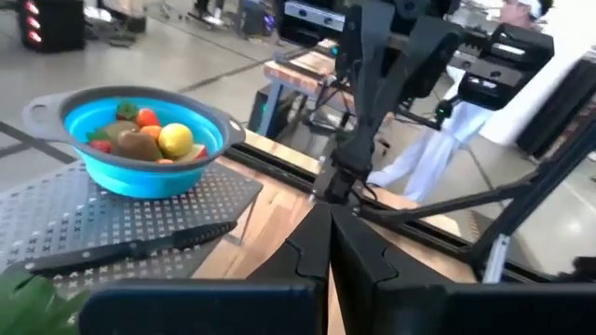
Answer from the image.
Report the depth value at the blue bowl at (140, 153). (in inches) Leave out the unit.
14
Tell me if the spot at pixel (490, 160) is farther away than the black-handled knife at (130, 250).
yes
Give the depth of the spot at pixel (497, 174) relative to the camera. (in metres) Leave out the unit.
3.86
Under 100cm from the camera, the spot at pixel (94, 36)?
no
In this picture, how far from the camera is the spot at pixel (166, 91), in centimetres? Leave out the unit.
46
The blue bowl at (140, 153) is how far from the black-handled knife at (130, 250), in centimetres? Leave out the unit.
11
